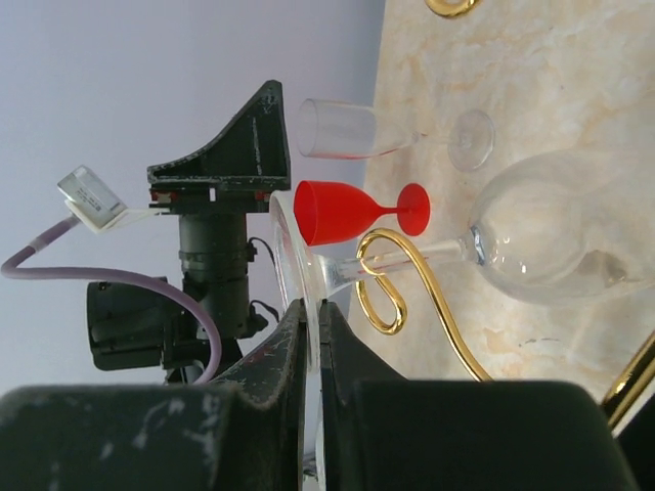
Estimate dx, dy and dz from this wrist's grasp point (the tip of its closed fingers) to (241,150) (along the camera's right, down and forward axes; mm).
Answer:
(-60, -92, 145)

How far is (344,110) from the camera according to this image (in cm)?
37.3

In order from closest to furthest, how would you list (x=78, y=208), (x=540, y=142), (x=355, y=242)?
(x=78, y=208) → (x=540, y=142) → (x=355, y=242)

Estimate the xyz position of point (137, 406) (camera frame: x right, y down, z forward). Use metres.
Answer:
(-0.015, 0.013, 0.032)

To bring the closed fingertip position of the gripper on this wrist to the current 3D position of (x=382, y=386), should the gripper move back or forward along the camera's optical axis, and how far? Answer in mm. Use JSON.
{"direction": "back", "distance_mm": 115}

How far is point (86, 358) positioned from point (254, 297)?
289mm

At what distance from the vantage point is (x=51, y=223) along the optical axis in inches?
22.21

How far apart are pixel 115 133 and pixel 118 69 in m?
0.086

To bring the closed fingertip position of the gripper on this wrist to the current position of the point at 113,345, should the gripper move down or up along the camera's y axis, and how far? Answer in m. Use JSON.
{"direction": "down", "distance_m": 0.054}

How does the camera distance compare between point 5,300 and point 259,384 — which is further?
point 5,300

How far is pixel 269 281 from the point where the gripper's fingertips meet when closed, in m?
0.610

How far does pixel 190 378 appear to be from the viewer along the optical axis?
1.123 ft

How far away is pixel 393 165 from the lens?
1.998 feet

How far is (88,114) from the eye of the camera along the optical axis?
0.543m

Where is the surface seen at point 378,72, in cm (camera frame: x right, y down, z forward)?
(8.0, -27.9, 62.9)

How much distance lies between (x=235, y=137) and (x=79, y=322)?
19.83 inches

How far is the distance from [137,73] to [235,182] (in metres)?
0.385

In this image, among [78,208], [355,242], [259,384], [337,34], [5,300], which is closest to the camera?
[259,384]

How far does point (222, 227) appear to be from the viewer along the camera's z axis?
12.70 inches

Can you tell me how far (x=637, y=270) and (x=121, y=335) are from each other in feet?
1.288

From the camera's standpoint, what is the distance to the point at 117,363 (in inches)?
12.36

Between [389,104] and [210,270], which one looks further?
[389,104]

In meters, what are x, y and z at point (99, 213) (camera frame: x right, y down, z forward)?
(-0.165, -0.026, 0.289)

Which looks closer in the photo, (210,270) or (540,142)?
(210,270)

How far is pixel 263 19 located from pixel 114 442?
0.676m

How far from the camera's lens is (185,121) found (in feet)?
1.962

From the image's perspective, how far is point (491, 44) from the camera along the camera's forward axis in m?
0.431
